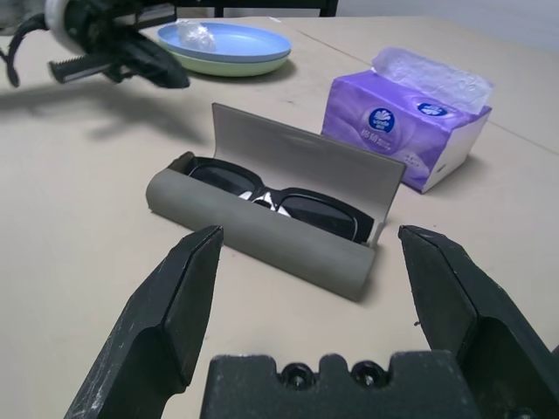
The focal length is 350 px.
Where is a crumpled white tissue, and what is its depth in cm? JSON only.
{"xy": [194, 33], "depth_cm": 44.1}
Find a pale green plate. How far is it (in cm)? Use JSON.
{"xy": [229, 68], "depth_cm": 43.5}
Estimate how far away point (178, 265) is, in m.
0.097
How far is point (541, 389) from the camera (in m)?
0.064
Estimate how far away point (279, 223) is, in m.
0.208
